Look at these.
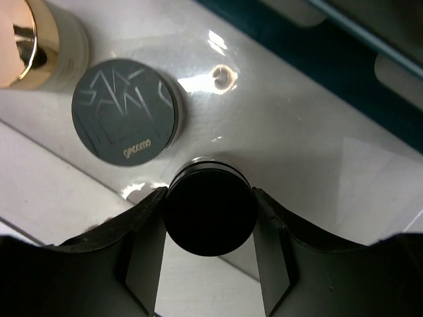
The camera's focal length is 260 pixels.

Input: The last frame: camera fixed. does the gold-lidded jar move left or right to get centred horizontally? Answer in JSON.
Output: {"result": "right"}
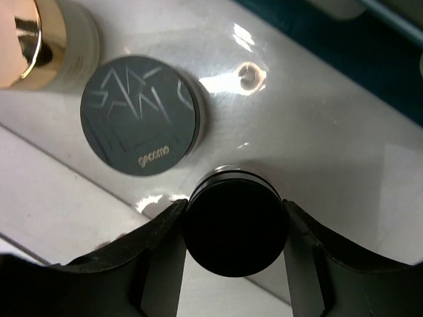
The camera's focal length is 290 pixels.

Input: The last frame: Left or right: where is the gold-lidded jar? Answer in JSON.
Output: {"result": "left"}
